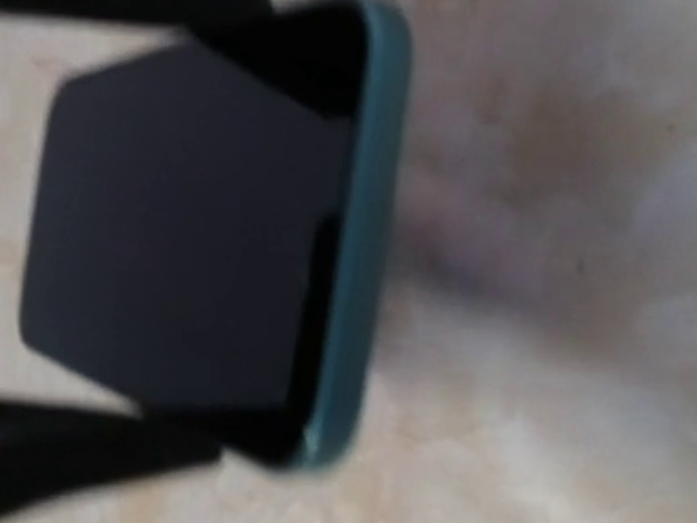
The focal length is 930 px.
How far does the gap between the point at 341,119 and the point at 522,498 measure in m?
0.079

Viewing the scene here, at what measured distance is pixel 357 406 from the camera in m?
0.127

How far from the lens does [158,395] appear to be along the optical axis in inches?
6.54

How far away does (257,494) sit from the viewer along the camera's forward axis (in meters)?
0.207

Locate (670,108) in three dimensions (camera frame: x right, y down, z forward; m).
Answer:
(0.056, -0.027, 0.158)

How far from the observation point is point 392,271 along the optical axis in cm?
19.2

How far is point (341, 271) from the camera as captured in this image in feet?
0.410

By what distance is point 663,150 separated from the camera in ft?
0.517

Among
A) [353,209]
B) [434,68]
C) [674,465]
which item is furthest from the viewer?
[434,68]

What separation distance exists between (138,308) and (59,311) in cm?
4.7

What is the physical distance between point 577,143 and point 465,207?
26 mm

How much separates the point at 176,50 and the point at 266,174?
48mm

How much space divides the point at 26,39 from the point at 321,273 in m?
0.231

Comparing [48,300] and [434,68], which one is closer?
[434,68]

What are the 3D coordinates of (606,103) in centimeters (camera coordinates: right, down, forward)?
(4.7, -2.9, 16.6)

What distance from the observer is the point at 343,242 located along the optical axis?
12.5 cm

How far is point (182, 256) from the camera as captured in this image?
0.544 feet

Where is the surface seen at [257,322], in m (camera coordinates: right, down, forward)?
(-0.014, 0.009, 0.141)

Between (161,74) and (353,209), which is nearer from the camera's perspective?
(353,209)

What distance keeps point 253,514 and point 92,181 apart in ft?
0.277

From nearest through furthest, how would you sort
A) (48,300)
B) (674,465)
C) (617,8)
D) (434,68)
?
(674,465) < (617,8) < (434,68) < (48,300)

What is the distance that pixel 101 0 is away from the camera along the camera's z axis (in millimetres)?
160

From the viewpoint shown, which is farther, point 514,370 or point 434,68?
point 434,68
